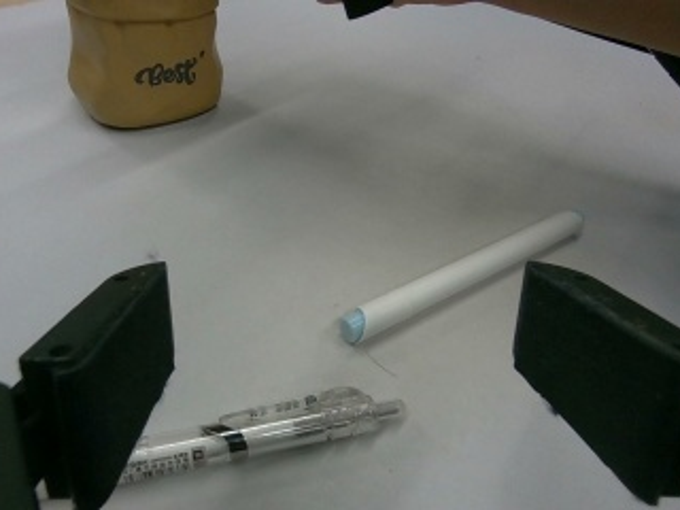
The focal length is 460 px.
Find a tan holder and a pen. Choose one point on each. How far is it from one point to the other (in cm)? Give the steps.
Tan holder: at (147, 71), depth ≈ 23.5 cm
Pen: at (336, 413), depth ≈ 14.9 cm
Difference across the image ≈ 17.1 cm
Depth difference = 23.5 − 14.9 = 8.6 cm
Total distance = √(difference across the image² + depth difference²) = √(17.1² + 8.6²) = 19.1 cm
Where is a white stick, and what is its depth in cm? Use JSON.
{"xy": [413, 298], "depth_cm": 18.4}
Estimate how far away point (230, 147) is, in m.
0.258
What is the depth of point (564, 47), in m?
0.426
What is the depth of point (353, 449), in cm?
15.0
